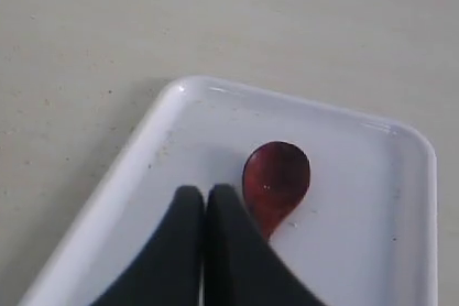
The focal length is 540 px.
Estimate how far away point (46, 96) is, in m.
0.413
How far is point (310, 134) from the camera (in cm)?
38.6
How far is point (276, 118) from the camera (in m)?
0.399
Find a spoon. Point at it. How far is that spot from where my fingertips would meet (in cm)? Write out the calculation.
Where the fingertips would meet: at (210, 222), depth ≈ 12.0 cm
Spoon: at (276, 170), depth ≈ 34.1 cm
Ahead = object depth − fingertip depth = 34.1 − 12.0 = 22.1 cm
Right of the fingertips ≈ 4.1 cm
Down from the fingertips ≈ 2.6 cm
Straight-line distance = √(ahead² + right² + down²) = √(22.1² + 4.1² + 2.6²) = 22.6 cm
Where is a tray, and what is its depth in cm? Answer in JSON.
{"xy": [358, 241], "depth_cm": 31.3}
